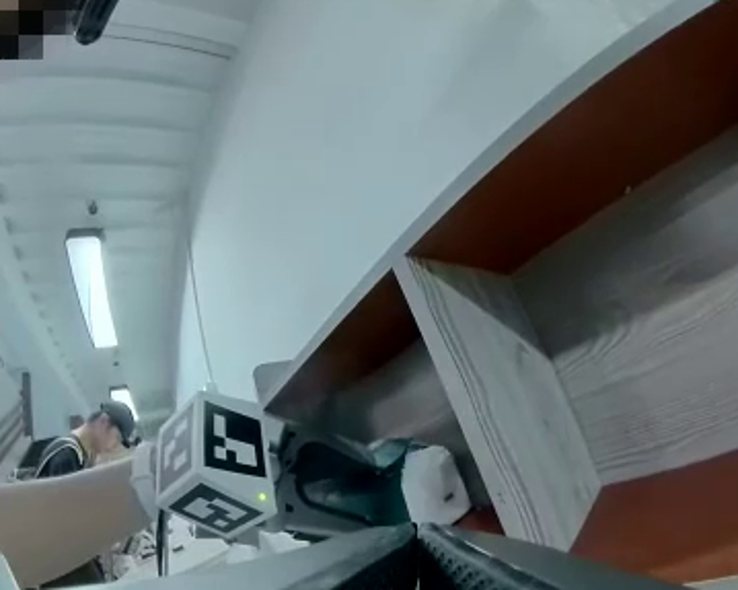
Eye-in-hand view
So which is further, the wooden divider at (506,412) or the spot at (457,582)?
the wooden divider at (506,412)
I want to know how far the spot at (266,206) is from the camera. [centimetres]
73.6 centimetres
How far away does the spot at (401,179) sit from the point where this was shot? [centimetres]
38.2 centimetres
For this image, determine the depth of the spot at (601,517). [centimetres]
13.4 centimetres
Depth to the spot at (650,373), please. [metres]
0.164 metres
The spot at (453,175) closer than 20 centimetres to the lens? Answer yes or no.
no
